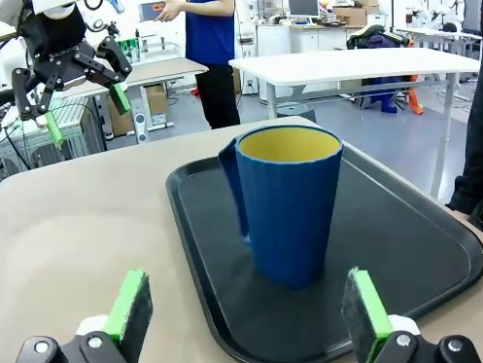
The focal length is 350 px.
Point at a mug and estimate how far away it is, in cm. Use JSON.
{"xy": [286, 202], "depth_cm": 25.0}
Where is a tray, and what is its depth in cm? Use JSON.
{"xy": [420, 261], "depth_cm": 29.5}
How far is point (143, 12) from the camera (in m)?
1.60
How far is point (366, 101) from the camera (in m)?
3.63
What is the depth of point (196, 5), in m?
1.57
